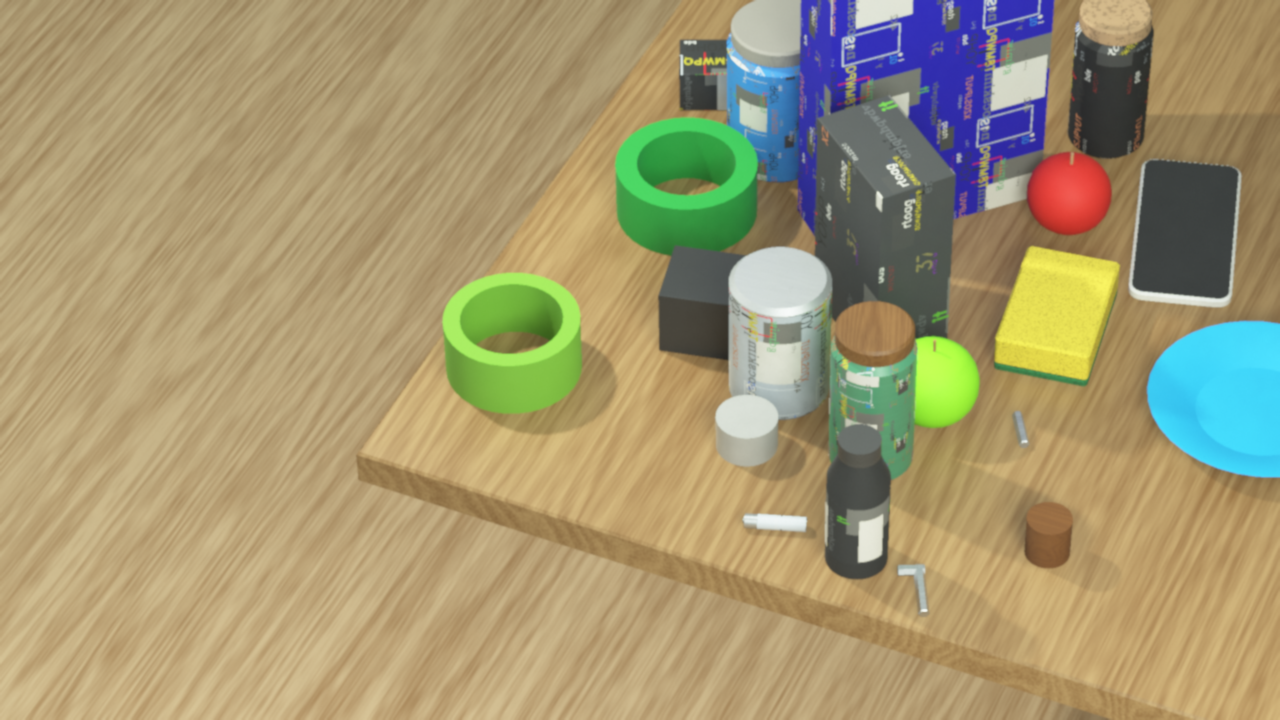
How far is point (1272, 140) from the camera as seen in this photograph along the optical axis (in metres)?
3.063

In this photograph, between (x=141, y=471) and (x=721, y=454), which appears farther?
(x=141, y=471)

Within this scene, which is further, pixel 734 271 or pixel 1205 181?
pixel 1205 181

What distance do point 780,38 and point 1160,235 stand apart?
1.070 feet

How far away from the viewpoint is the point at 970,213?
3.003 meters

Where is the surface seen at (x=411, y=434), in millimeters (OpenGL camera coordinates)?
(-166, -54, -2837)

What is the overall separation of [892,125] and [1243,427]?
335 mm

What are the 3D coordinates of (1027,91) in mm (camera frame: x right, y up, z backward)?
(292, 202, -2940)

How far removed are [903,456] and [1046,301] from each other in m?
0.190

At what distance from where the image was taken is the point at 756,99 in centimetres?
297.6

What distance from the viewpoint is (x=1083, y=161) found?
2.958 metres

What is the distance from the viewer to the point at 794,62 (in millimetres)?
2953

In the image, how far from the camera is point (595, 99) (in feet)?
14.356

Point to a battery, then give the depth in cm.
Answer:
(775, 522), 275.3 cm

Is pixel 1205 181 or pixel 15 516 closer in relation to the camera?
pixel 1205 181

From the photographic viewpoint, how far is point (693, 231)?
9.700 ft

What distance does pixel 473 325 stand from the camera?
2892 mm

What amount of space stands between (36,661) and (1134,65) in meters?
1.343
